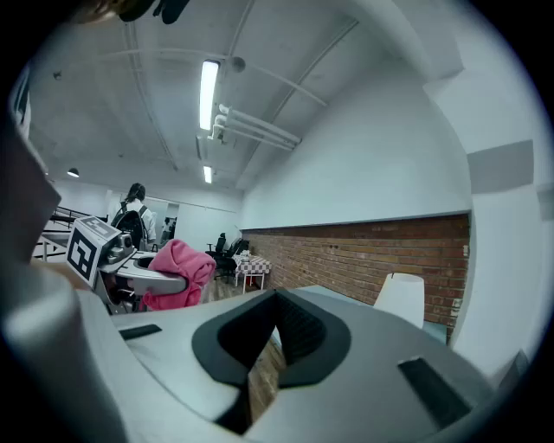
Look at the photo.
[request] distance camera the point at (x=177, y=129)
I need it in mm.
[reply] Roughly 2073mm
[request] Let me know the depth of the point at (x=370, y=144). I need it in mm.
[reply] Roughly 836mm
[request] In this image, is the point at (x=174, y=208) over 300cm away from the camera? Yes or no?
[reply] Yes
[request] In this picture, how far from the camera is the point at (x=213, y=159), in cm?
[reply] Roughly 259.3cm
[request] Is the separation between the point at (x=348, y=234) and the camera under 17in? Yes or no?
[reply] No
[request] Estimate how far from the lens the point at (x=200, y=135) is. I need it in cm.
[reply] Roughly 176.8cm
